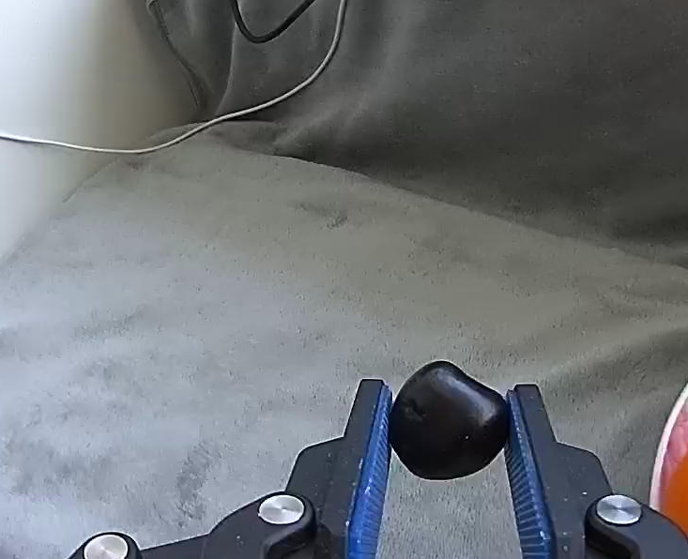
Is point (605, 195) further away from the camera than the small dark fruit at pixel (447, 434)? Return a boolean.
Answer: true
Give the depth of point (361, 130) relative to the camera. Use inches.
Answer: 13.9 inches
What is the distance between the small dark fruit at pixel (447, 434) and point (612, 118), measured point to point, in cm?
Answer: 20.7 centimeters
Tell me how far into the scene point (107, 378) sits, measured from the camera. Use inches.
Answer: 11.1 inches
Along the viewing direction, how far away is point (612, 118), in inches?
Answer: 9.8 inches
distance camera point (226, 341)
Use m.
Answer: 0.281 meters
